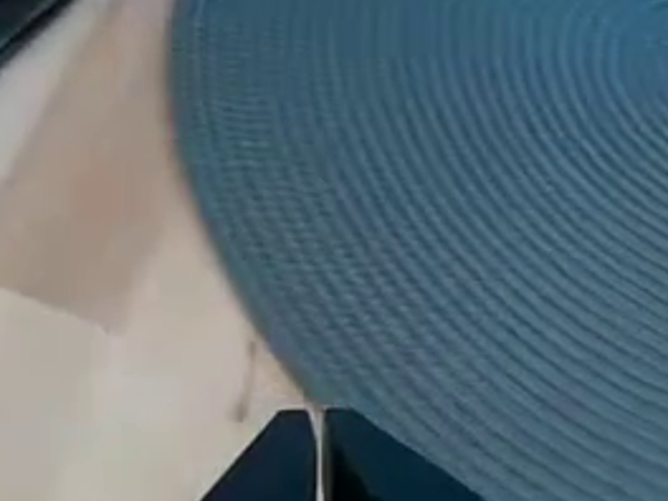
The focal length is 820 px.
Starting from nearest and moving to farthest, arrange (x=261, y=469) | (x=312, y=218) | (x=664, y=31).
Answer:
(x=261, y=469) < (x=312, y=218) < (x=664, y=31)

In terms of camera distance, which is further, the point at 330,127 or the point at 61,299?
the point at 330,127

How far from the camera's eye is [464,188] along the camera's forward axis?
0.255 m

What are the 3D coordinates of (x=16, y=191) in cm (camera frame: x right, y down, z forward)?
(-9.1, -1.7, 22.6)

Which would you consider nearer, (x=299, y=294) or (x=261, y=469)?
(x=261, y=469)

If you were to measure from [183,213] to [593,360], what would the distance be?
0.120 m

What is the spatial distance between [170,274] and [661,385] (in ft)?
0.445

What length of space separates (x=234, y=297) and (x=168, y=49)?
92 mm

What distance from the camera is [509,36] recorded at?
0.965 ft

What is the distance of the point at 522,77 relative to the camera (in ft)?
0.935

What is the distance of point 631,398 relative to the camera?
0.742ft

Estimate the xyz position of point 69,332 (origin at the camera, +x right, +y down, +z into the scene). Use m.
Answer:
(-0.069, 0.021, 0.206)

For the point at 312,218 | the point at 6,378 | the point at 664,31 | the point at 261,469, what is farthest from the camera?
the point at 664,31

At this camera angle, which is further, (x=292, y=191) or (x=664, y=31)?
(x=664, y=31)

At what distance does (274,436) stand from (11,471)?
11.7cm

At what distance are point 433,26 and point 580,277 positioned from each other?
102 mm

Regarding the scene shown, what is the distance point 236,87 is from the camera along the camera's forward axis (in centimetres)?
26.0

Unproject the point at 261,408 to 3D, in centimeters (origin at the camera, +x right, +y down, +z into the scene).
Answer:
(-1.9, 4.0, 20.5)

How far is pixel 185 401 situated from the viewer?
0.202 metres

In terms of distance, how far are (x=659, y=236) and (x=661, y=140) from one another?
0.039 metres

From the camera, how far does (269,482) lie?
0.080 metres

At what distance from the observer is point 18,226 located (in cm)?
22.0

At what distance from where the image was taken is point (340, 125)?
0.259 meters
